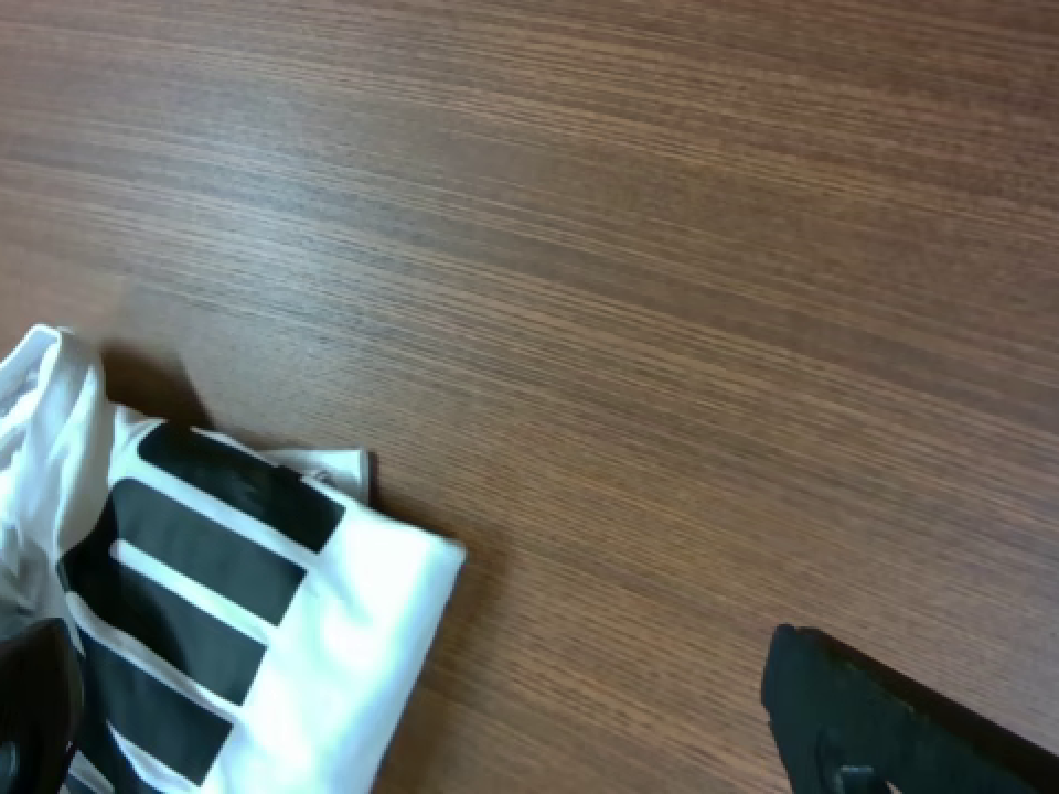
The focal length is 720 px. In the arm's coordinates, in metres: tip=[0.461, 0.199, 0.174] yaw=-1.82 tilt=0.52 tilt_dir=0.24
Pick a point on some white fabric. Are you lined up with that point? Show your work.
White fabric: at (43, 448)
Where the gripper would land: (565, 499)
Offset right in the picture ≈ -0.204 m
Offset up in the picture ≈ 0.016 m
Picture right, in the arm's axes = (cos(yaw), sin(yaw)) = (cos(-1.82), sin(-1.82)) = (-0.247, -0.969)
Picture up, in the arm's axes = (-sin(yaw), cos(yaw)) = (0.969, -0.247)
Move = offset right × picture right + offset up × picture up = -0.204 × (-0.247, -0.969) + 0.016 × (0.969, -0.247) = (0.066, 0.194) m
Goal = tip + move = (0.461, 0.199) + (0.066, 0.194) = (0.527, 0.393) m
Distance to move = √(0.066² + 0.194²) = 0.205 m
Lined up (within 0.02 m)? 0.205 ≥ 0.02, so no
